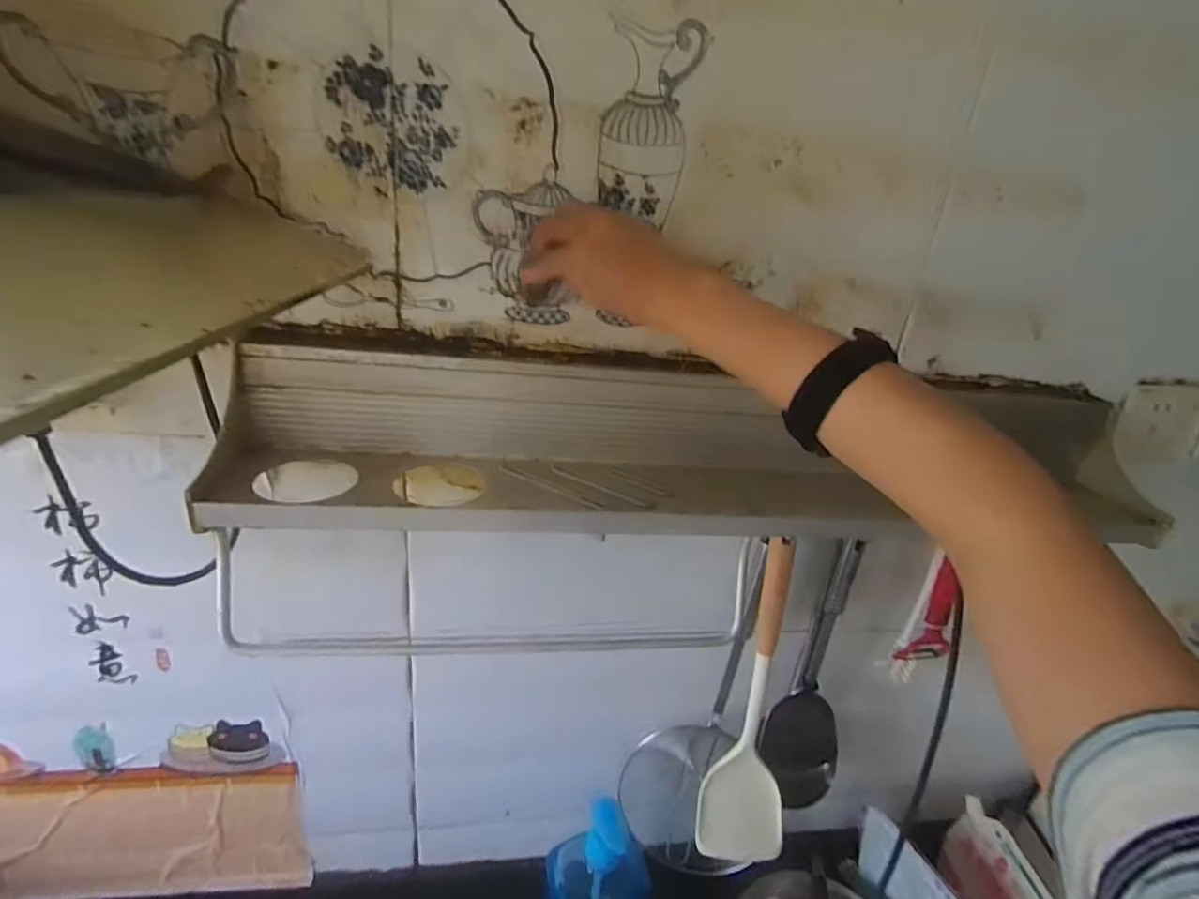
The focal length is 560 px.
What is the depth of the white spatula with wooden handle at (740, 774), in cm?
57.8
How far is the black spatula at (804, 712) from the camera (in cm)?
63.5
